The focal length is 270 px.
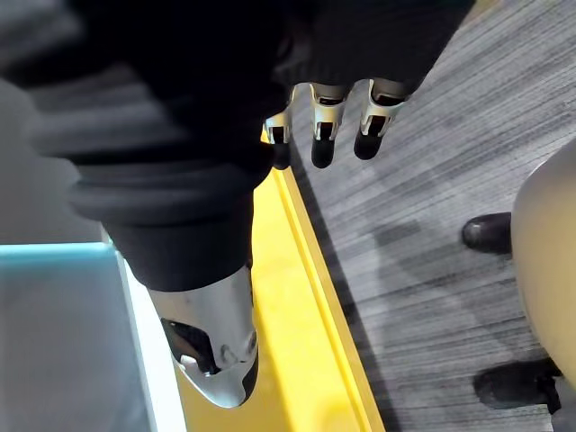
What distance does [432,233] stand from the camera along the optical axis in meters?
0.549

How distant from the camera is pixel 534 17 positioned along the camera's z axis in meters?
0.479

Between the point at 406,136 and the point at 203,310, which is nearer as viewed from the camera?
the point at 203,310

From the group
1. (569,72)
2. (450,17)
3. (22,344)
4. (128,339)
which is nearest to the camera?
(450,17)

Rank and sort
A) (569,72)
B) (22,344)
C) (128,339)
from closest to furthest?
1. (569,72)
2. (22,344)
3. (128,339)

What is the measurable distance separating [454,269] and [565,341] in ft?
1.424

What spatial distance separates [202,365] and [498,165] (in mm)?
613

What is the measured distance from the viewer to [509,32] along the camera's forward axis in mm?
498

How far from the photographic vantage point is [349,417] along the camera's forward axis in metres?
0.409

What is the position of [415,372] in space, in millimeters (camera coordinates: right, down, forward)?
(270, 298, 551)

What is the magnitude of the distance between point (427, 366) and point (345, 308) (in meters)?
0.192

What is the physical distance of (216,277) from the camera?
64 mm

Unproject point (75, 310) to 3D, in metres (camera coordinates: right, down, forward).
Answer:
(-0.618, 0.258, 0.813)

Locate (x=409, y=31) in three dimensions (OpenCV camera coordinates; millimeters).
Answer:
(30, -45, 63)

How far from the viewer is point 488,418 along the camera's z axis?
1.585ft

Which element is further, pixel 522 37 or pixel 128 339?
pixel 128 339

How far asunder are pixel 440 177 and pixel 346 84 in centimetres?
55.8

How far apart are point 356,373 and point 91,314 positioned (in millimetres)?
817

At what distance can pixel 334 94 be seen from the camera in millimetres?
122

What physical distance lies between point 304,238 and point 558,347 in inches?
14.60

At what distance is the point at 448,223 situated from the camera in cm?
53.5

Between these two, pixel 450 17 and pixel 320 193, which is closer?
pixel 450 17

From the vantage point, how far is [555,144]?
0.456 meters
